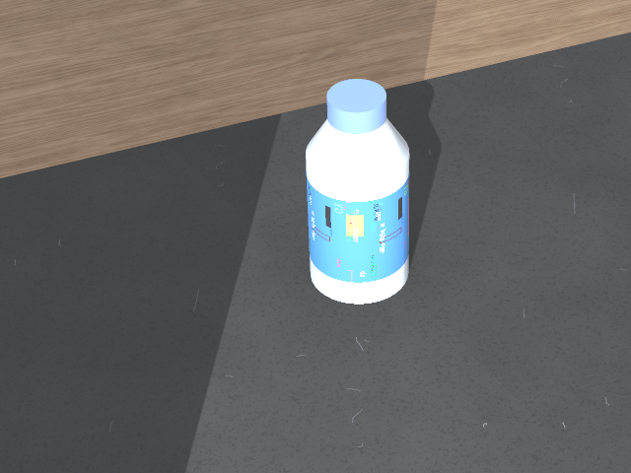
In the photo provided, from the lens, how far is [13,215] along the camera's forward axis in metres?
0.991

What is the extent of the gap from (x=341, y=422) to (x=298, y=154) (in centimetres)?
22.5

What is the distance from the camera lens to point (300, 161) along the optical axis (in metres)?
1.024

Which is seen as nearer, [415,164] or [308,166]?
[308,166]

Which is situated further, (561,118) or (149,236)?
(561,118)

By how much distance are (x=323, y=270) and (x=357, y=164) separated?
0.244ft

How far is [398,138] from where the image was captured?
2.908ft

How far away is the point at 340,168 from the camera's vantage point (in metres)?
0.873

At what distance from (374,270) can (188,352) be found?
0.106 metres

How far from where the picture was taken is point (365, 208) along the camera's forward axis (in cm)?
88.3

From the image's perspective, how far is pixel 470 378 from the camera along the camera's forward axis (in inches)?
34.51

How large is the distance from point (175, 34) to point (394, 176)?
156.0 cm

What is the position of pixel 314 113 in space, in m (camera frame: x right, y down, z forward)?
(-0.001, -0.075, 1.061)

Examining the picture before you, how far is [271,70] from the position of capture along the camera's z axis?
232.5 cm

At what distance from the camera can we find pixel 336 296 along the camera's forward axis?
0.924 metres

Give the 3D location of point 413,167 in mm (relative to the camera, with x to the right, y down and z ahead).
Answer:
(58, -41, 1016)

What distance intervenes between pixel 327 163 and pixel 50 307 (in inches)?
6.85

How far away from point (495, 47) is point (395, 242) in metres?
1.483

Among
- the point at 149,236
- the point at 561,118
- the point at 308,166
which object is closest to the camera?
the point at 308,166

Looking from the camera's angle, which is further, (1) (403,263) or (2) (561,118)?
(2) (561,118)

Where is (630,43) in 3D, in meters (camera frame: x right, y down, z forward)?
(0.202, -0.124, 1.112)

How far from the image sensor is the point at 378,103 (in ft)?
2.837

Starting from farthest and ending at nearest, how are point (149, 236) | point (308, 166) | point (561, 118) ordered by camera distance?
point (561, 118) > point (149, 236) > point (308, 166)
